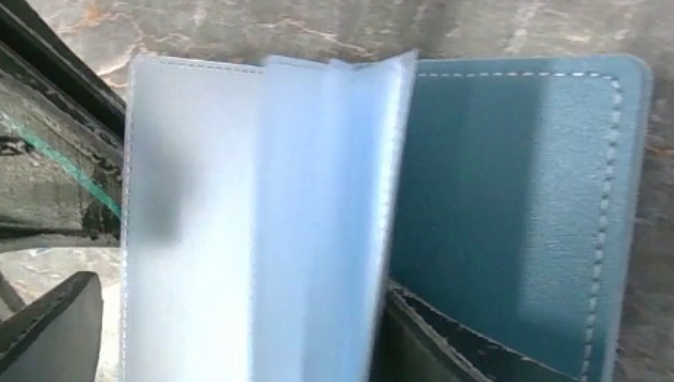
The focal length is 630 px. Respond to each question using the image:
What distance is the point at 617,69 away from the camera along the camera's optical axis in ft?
0.376

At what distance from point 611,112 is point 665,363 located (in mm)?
49

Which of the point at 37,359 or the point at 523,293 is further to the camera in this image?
the point at 523,293

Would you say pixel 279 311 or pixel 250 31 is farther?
pixel 250 31

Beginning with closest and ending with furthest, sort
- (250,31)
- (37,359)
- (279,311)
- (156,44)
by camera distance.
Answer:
(37,359)
(279,311)
(250,31)
(156,44)

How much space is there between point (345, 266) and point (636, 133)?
5.3cm

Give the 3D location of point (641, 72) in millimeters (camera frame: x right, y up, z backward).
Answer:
(49, 19, -113)

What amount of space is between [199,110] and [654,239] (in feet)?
0.296

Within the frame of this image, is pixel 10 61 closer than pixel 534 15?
Yes

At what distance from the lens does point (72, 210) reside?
124mm

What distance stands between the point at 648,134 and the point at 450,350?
2.46 inches

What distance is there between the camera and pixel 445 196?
134 mm

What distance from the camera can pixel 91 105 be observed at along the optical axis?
12.4 centimetres

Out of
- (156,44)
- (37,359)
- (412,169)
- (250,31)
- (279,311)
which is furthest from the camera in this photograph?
(156,44)

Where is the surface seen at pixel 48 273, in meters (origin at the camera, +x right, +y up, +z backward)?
(-0.126, -0.036, -0.259)

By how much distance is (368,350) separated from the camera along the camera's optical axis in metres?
0.114

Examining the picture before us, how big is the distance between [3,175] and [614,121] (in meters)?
0.113

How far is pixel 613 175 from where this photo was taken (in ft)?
0.380

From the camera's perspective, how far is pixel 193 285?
0.129 m

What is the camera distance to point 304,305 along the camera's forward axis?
0.115m

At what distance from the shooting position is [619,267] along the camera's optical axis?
0.117 meters

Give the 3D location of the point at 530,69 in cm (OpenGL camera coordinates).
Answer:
(3.4, 2.2, -12.3)
